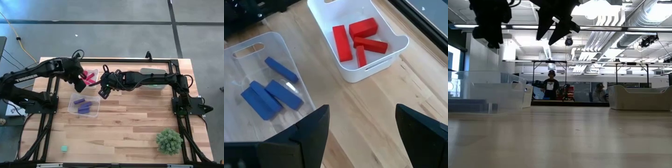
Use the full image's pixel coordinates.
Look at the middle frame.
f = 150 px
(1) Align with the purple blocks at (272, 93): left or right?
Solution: left
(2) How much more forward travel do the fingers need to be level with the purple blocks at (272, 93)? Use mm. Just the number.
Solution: 178
